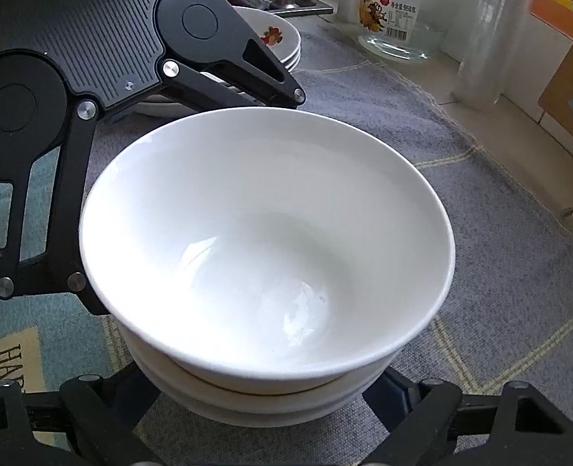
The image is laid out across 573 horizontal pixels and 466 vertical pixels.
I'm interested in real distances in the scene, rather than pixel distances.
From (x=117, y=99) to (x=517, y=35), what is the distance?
1.146ft

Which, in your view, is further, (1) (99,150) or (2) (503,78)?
(2) (503,78)

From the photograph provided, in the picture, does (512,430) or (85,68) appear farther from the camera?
(85,68)

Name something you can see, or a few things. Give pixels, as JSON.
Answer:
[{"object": "glass jar", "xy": [407, 8]}]

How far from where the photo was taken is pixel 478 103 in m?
0.347

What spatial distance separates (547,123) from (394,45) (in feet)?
0.619

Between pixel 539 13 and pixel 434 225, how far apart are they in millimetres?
379

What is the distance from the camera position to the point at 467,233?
0.241 meters

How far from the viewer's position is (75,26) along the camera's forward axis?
11.1cm

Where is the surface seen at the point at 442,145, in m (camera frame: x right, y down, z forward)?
(0.128, -0.073, 0.299)

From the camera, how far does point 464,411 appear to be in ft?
0.268

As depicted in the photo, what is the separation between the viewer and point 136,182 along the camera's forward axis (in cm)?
11.8

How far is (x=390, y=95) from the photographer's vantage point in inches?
13.28

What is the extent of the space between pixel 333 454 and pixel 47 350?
151 mm

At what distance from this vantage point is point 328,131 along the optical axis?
13.6cm

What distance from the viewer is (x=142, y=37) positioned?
129mm

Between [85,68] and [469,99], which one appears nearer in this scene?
[85,68]

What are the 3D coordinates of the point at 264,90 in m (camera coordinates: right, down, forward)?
(-0.010, -0.067, 0.177)
